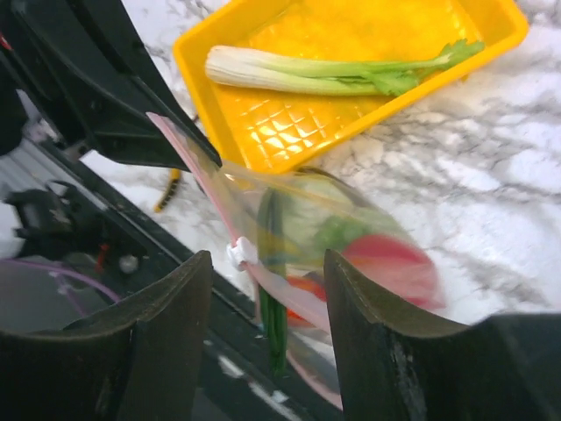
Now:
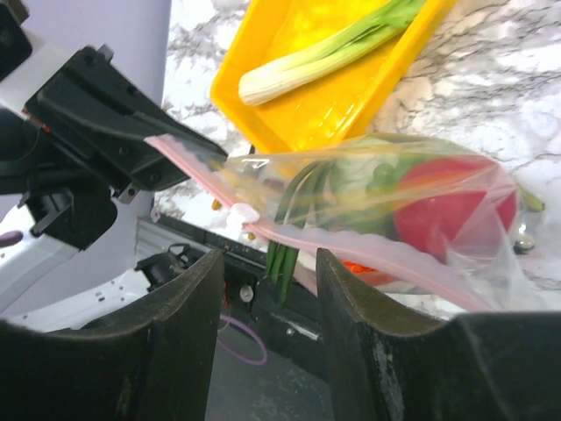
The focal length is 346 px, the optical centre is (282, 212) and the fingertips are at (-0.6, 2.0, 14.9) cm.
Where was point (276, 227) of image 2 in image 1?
[268, 273]
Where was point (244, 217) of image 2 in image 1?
[246, 255]
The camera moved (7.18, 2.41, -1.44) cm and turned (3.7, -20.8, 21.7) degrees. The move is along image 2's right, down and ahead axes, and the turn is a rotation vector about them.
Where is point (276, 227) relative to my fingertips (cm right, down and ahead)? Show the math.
In image 1: (268, 273)
Lens distortion: small
Without the rotation = (268, 273) rotated by (-3.7, 20.8, -21.7) degrees = (426, 277)
Shift in x = 426 − 276 = 150 px
Pixels from centre = 426 − 282 = 144 px
Depth = (focal length × move right − pixels from centre × move ahead) / shift = (346 × 7.18 − 144 × (-1.44)) / 150 = (2484.28 − (-207.36)) / 150 = 2691.64 / 150 = 17.9 cm
Right of the camera = (x − centre x) × depth / focal length = (276 − 282) × 17.9 / 346 = -0.3 cm
Down from the camera = (y − centre y) × depth / focal length = (227 − 212) × 17.9 / 346 = 0.8 cm
Offset = (right, down, depth) − fingertips = (-0.3, 0.8, 17.9) − (-0.6, 2.0, 14.9) = (0.3, -1.2, 3.0) cm
Is that point where the fingertips would close? no
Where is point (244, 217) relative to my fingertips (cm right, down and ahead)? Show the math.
In image 1: (246, 255)
Lens distortion: small
Without the rotation = (246, 255) rotated by (-3.7, 20.8, -21.7) degrees = (395, 266)
Shift in x = 395 − 244 = 151 px
Pixels from centre = 395 − 282 = 113 px
Depth = (focal length × move right − pixels from centre × move ahead) / shift = (346 × 7.18 − 113 × (-1.44)) / 151 = (2484.28 − (-162.72)) / 151 = 2647 / 151 = 17.5 cm
Right of the camera = (x − centre x) × depth / focal length = (244 − 282) × 17.5 / 346 = -1.9 cm
Down from the camera = (y − centre y) × depth / focal length = (217 − 212) × 17.5 / 346 = 0.3 cm
Offset = (right, down, depth) − fingertips = (-1.9, 0.3, 17.5) − (-0.6, 2.0, 14.9) = (-1.3, -1.7, 2.6) cm
Is that point where the fingertips would close? no
